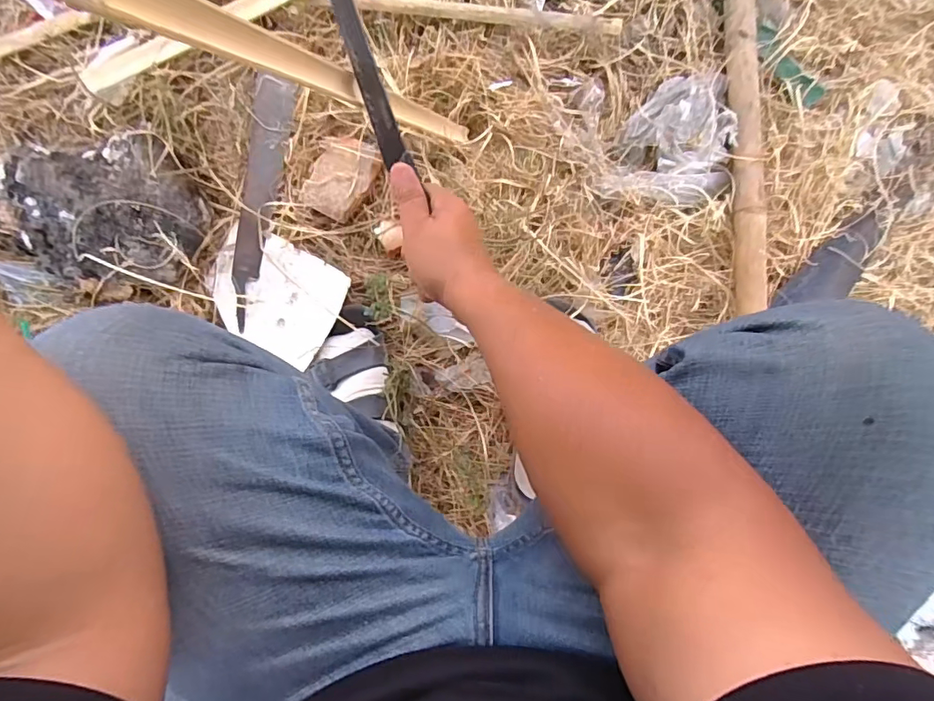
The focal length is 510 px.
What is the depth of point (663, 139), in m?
0.597
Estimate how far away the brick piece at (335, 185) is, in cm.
62.7
